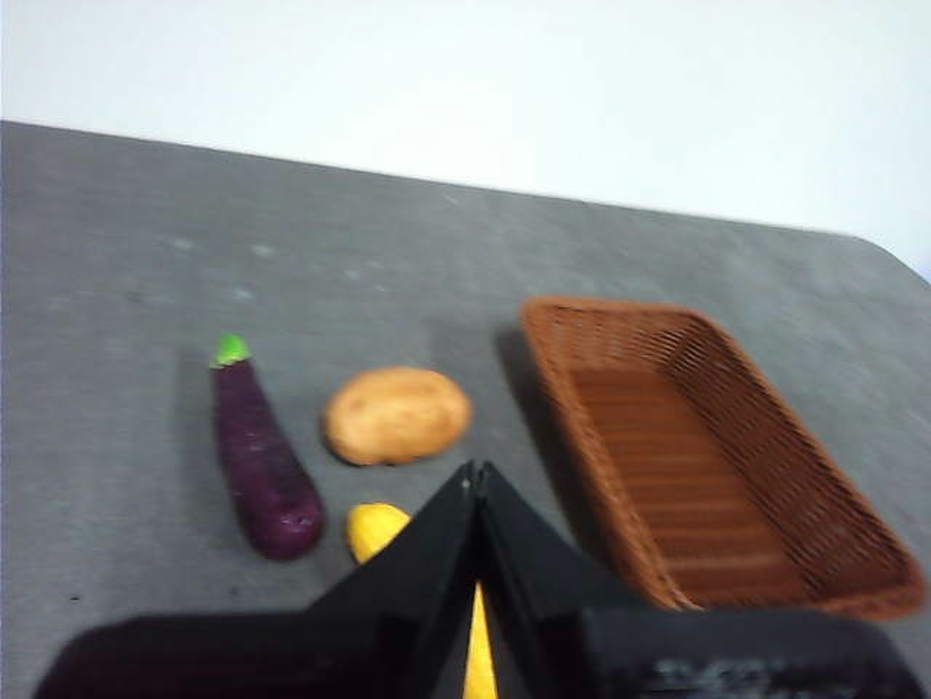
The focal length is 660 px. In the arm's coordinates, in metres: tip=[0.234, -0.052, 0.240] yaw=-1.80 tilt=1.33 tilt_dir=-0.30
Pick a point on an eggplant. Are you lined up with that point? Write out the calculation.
Eggplant: at (265, 463)
Going straight down, the gripper lands: below the image
Gap right in the image ≈ -0.070 m
Gap up in the image ≈ 0.172 m
Image right, in the arm's axes = (cos(yaw), sin(yaw)) = (cos(-1.80), sin(-1.80)) = (-0.227, -0.974)
Image up, in the arm's axes = (-sin(yaw), cos(yaw)) = (0.974, -0.227)
Move = gap right × image right + gap up × image up = -0.070 × (-0.227, -0.974) + 0.172 × (0.974, -0.227) = (0.183, 0.029) m
New position = tip + move = (0.234, -0.052) + (0.183, 0.029) = (0.417, -0.023) m
Length of the move = √(0.183² + 0.029²) = 0.185 m
Lined up (within 0.02 m)? 0.185 ≥ 0.02, so no
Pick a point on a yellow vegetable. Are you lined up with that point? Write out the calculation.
Yellow vegetable: at (376, 527)
Going straight down, the gripper lands: below the image
Gap right in the image ≈ -0.003 m
Gap up in the image ≈ 0.146 m
Image right, in the arm's axes = (cos(yaw), sin(yaw)) = (cos(-1.80), sin(-1.80)) = (-0.227, -0.974)
Image up, in the arm's axes = (-sin(yaw), cos(yaw)) = (0.974, -0.227)
Move = gap right × image right + gap up × image up = -0.003 × (-0.227, -0.974) + 0.146 × (0.974, -0.227) = (0.143, -0.030) m
New position = tip + move = (0.234, -0.052) + (0.143, -0.030) = (0.377, -0.082) m
Length of the move = √(0.143² + (-0.030)²) = 0.146 m
Lined up (within 0.02 m)? 0.146 ≥ 0.02, so no
